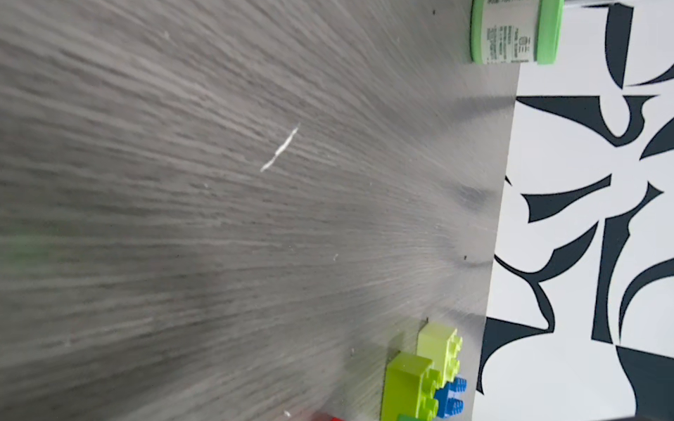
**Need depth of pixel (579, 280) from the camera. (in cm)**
Around 78.1 cm.

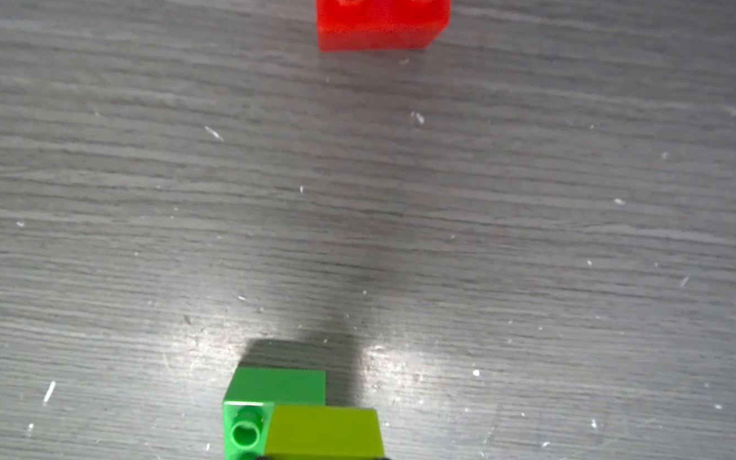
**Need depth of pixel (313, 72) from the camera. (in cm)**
Around 11.1 cm.

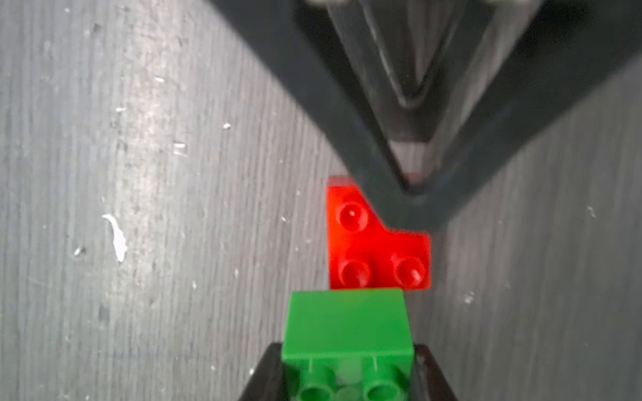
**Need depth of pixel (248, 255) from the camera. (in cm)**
Around 13.5 cm.

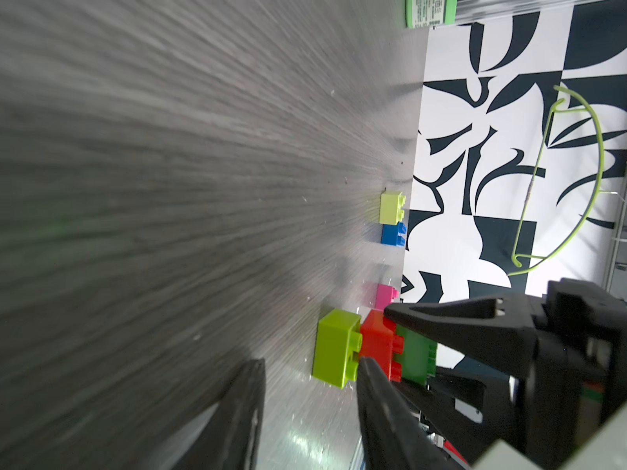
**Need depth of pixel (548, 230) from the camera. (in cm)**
Around 64.8 cm.

